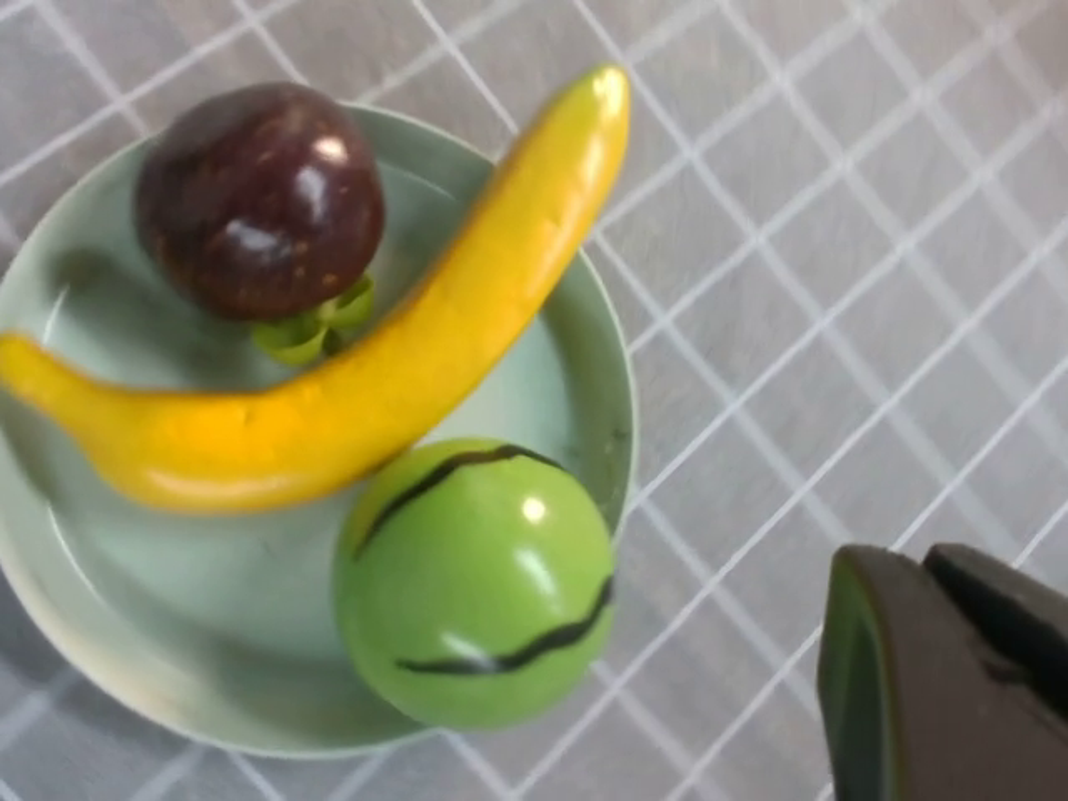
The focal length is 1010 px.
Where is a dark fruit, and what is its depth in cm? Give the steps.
Location: (257, 201)
Edge pixels: (154, 256), (369, 149)
Size in pixels = √((369 - 154)² + (256 - 149)²) = 240 px
Actual size ≈ 6.2 cm
Distance from the camera = focal length · actual size / size in pixels = 1010 · 6.2 / 240 = 26.1 cm
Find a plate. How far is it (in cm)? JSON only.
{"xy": [197, 618], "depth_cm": 28.9}
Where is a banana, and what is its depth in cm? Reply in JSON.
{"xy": [287, 443], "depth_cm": 26.7}
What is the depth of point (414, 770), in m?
0.303
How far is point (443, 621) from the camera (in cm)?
23.3
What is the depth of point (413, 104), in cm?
32.3
